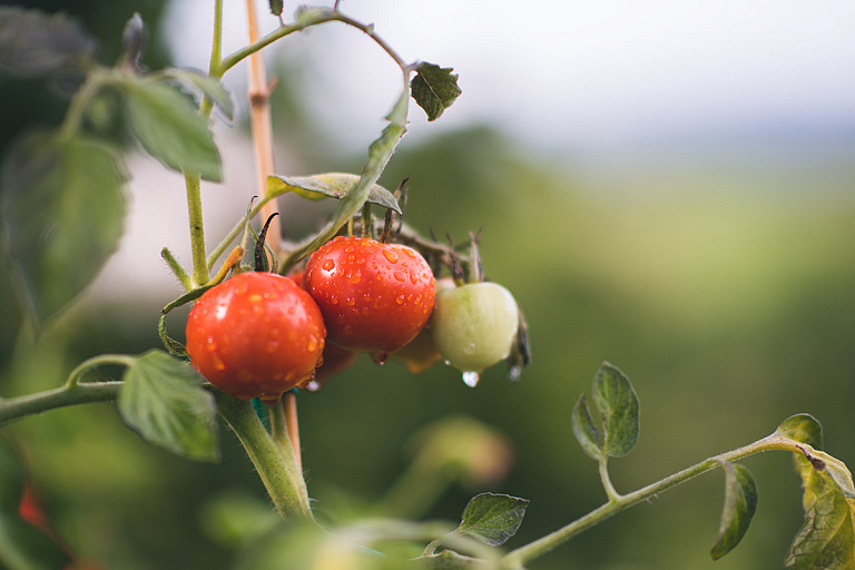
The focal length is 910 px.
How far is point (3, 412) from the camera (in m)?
0.262
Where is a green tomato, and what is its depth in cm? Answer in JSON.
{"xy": [474, 326], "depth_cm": 34.3}
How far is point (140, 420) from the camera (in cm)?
24.0
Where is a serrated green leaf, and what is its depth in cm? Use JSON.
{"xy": [328, 188], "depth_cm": 29.6}
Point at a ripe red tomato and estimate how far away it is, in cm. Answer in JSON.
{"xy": [256, 335], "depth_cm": 28.3}
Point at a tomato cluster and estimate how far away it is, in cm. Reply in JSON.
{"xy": [345, 320], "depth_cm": 31.3}
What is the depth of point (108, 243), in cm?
23.4
